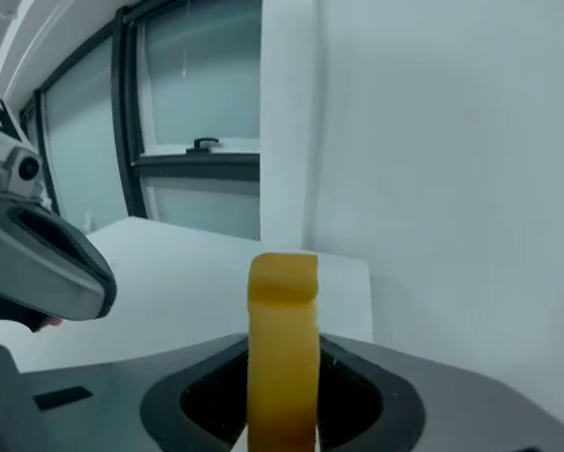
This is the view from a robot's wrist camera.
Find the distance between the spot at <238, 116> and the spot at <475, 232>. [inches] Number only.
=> 33.4
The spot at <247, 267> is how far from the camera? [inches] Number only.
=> 16.6
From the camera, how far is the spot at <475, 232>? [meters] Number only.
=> 0.360
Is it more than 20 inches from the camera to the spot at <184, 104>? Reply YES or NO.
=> YES.
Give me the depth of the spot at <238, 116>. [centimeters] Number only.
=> 74.8
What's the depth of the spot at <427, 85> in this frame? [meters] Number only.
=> 0.307
